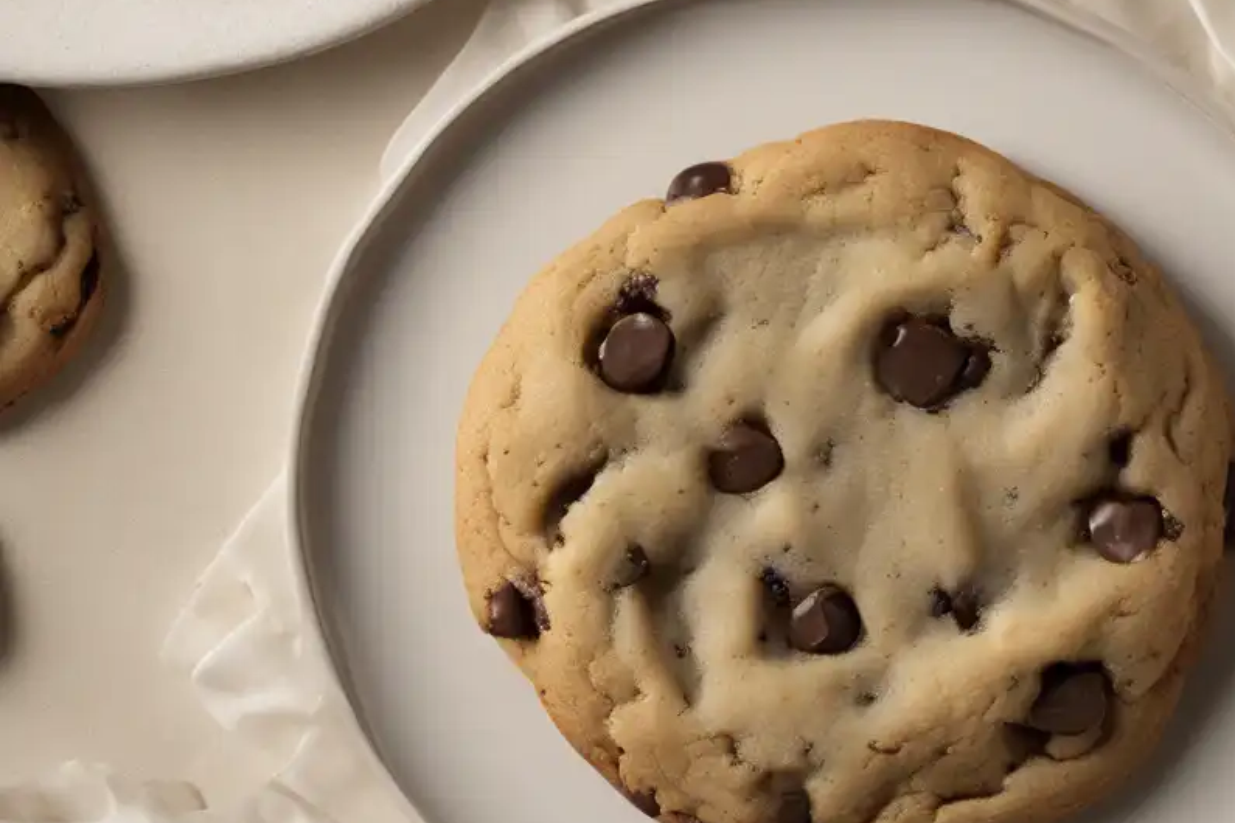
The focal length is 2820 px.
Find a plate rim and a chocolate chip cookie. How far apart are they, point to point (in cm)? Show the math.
Plate rim: at (1049, 13), depth ≈ 38.4 cm
Chocolate chip cookie: at (852, 505), depth ≈ 37.4 cm
Difference in the image plane ≈ 7.2 cm
Depth difference = 38.4 − 37.4 = 1.0 cm
Straight-line distance = √(difference in the image plane² + depth difference²) = √(7.2² + 1.0²) = 7.3 cm
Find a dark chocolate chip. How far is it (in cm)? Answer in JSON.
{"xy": [925, 362], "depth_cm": 36.9}
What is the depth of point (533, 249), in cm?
40.0
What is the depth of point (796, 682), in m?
0.373
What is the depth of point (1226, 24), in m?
0.403
